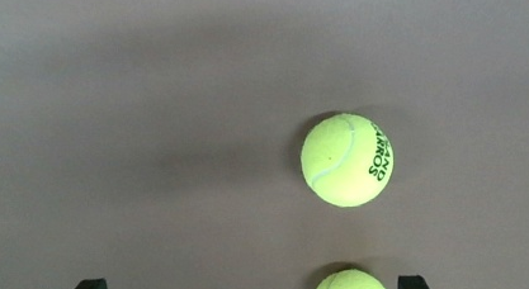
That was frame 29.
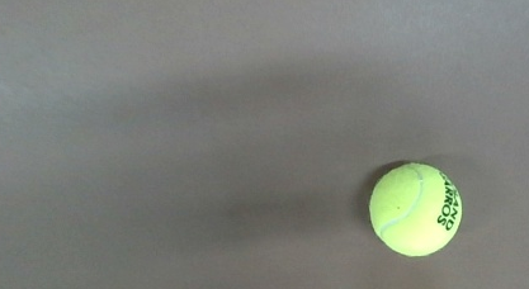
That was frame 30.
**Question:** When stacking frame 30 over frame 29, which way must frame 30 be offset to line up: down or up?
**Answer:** up

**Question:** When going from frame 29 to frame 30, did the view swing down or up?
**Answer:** up

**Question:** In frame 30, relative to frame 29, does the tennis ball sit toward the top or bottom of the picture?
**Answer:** bottom

